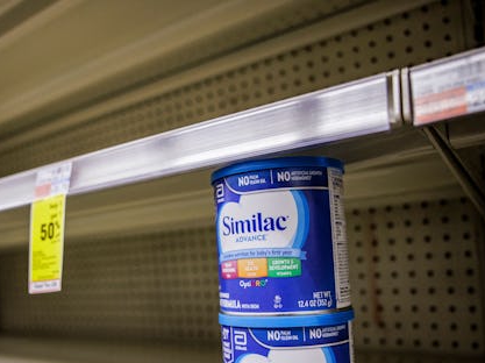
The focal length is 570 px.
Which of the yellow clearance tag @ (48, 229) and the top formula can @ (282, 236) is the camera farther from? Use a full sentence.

In this photo, of the yellow clearance tag @ (48, 229) and the top formula can @ (282, 236), the more distant one is the yellow clearance tag.

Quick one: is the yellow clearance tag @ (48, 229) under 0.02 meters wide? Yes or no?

no

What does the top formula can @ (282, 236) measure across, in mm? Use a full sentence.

The width of the top formula can @ (282, 236) is 103 millimeters.

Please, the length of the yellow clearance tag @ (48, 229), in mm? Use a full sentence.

The true length of the yellow clearance tag @ (48, 229), not its pixel size, is 141 millimeters.

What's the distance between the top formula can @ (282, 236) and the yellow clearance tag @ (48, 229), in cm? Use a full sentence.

The yellow clearance tag @ (48, 229) lies at a distance from the top formula can @ (282, 236) of about 28.2 centimeters.

